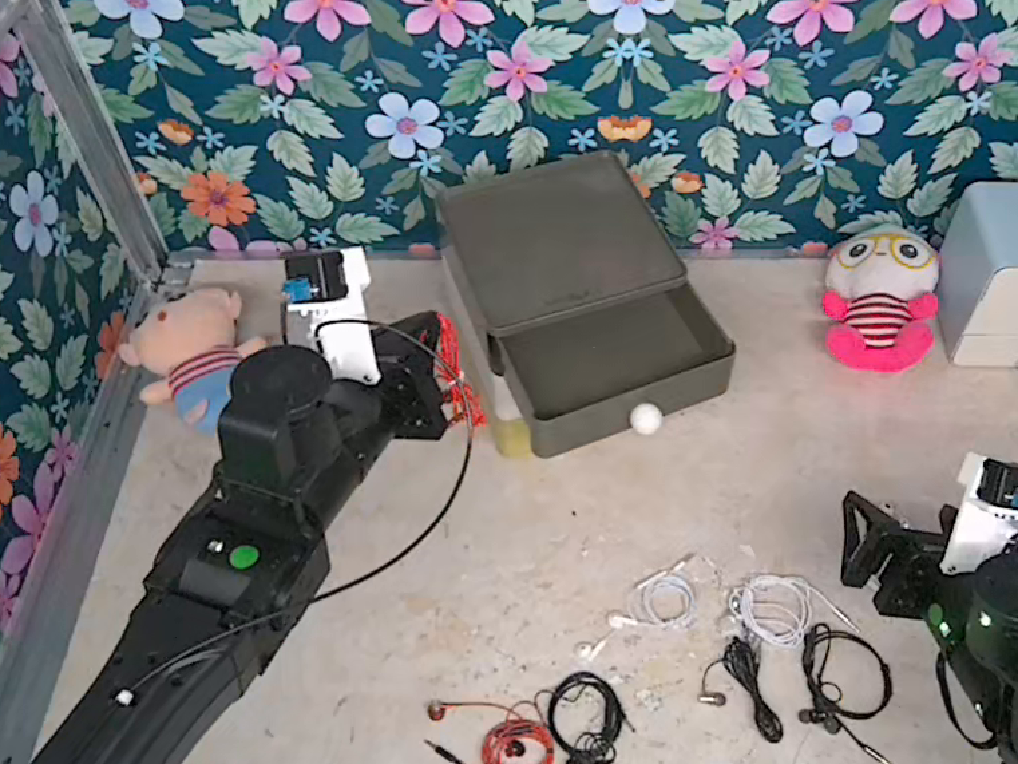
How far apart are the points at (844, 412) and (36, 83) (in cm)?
93.2
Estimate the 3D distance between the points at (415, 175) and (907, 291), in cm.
58.8
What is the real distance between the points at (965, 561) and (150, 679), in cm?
56.2
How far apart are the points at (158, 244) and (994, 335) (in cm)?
101.6
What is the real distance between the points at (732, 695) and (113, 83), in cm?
91.1
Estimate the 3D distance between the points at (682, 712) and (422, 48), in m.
0.714
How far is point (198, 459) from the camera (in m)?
1.043
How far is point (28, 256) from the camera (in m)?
1.023
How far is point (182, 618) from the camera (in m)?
0.519
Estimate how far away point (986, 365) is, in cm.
110.6
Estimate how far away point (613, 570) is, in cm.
96.4
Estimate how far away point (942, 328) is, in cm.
114.4
